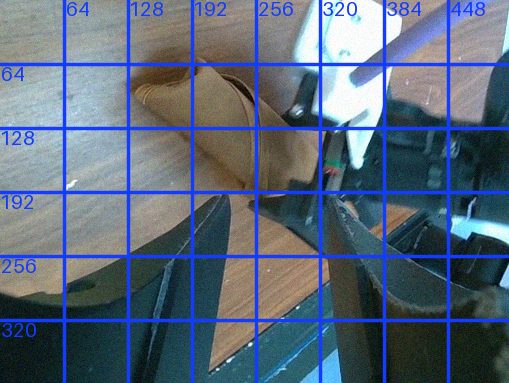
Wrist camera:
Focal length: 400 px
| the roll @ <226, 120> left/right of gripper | left |
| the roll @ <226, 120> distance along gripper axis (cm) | 11 |
